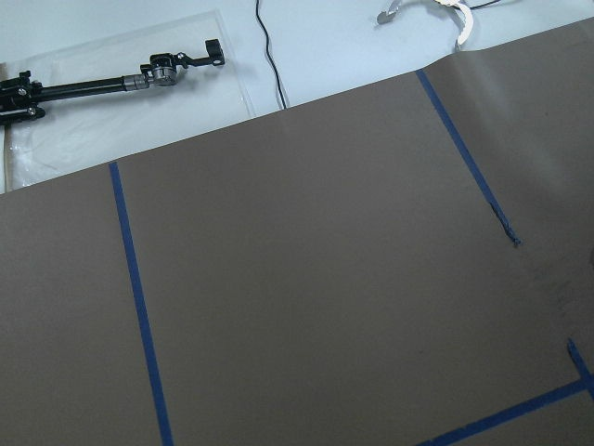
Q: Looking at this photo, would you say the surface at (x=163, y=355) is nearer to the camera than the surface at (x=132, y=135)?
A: Yes
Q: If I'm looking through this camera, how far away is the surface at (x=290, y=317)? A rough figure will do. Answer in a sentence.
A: It's 18 inches away.
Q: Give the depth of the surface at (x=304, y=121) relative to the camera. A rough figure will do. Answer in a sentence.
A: It's 21 inches away.
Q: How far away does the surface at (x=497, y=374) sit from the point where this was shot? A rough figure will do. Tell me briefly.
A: 17 inches or so.
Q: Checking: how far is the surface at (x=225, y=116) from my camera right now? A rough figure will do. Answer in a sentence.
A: I'd say 26 inches.
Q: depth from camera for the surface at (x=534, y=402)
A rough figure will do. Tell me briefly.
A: 16 inches.
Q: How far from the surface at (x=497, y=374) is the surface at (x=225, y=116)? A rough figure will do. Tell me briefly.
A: Just about 19 inches.
